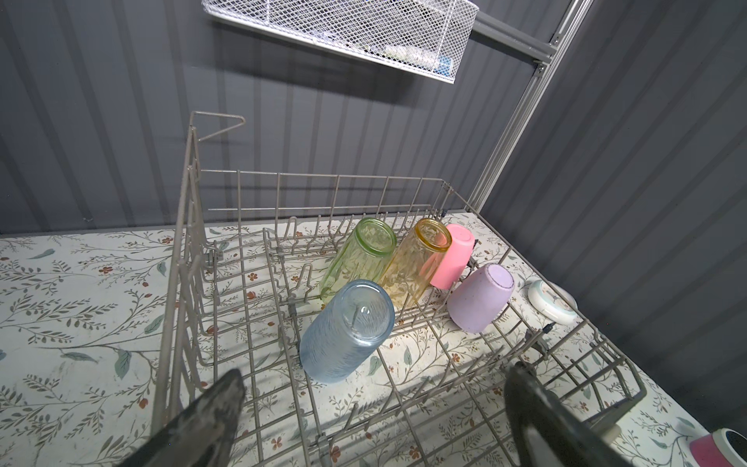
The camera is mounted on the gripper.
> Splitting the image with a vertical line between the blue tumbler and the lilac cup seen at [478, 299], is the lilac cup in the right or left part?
right
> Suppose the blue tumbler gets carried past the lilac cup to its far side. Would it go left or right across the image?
right
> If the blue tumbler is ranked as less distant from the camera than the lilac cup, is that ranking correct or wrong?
correct
